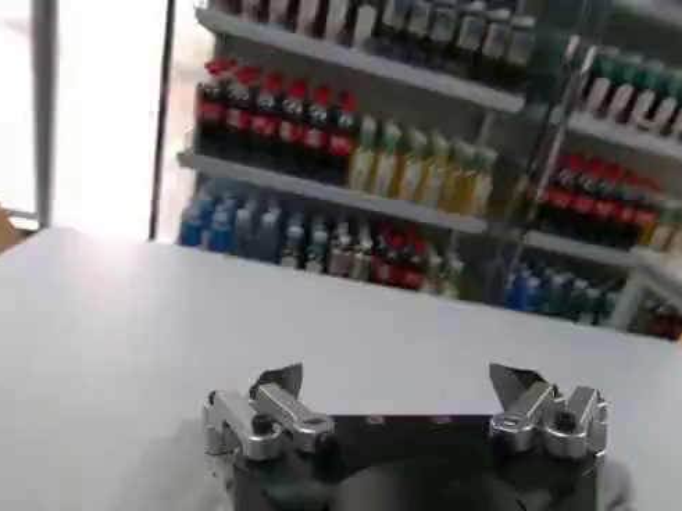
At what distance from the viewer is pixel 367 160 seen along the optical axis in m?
1.288

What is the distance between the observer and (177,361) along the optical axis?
37.1 centimetres

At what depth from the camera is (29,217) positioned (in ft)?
6.485

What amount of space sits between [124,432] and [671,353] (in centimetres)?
67.1

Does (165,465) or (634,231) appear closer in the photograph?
(165,465)

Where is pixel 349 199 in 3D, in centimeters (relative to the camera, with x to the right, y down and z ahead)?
(2.7, -15.9, 130.8)

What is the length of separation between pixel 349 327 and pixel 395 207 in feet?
2.847

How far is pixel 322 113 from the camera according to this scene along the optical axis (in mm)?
1257

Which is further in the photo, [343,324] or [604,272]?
[604,272]

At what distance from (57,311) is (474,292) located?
1180 mm

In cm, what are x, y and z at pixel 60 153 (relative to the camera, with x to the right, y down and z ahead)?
(-110.6, -40.4, 188.9)

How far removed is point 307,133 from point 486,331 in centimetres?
87.4

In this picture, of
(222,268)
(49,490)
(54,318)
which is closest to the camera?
(49,490)

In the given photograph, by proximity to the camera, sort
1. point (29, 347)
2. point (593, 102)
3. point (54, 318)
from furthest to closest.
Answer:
point (593, 102), point (54, 318), point (29, 347)

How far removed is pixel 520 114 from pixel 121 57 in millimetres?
1457

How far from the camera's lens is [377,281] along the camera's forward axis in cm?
141.2

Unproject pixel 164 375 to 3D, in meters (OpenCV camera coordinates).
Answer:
(-0.133, 0.091, 0.355)

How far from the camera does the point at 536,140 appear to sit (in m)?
1.149

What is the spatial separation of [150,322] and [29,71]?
186.2 centimetres

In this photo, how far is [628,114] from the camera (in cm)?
130.0

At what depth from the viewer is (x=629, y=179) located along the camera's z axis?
139.8cm

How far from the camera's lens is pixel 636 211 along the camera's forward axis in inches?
53.69

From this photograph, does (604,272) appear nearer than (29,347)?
No
